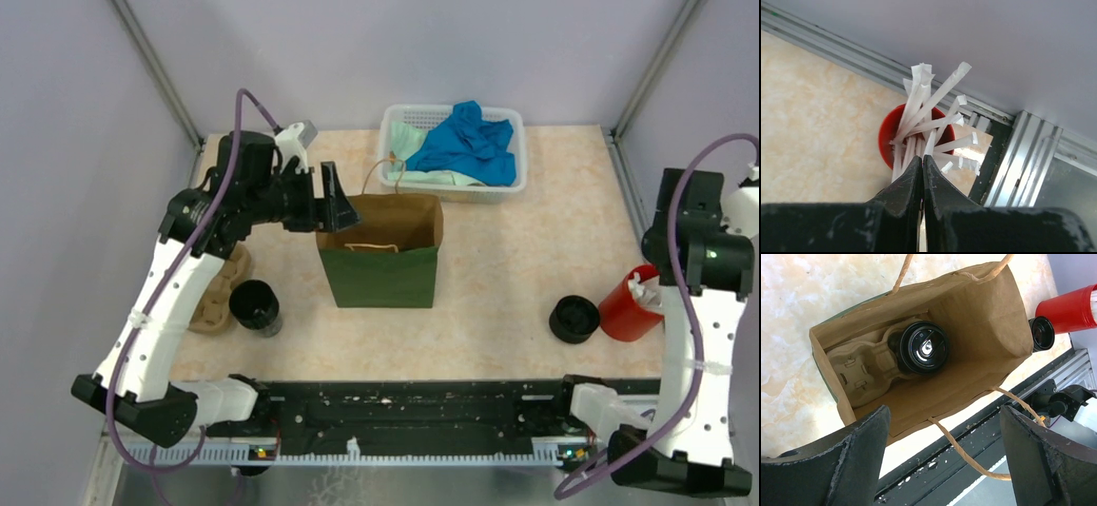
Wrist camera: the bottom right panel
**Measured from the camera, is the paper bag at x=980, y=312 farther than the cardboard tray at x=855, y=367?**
No.

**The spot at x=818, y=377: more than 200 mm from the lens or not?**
Yes.

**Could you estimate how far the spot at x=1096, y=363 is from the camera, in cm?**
Approx. 74.9 cm.

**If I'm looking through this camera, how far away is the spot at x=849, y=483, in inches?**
Approx. 3.5 in.

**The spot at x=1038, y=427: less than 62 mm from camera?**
No.

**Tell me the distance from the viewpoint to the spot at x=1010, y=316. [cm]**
Approx. 26.8 cm.

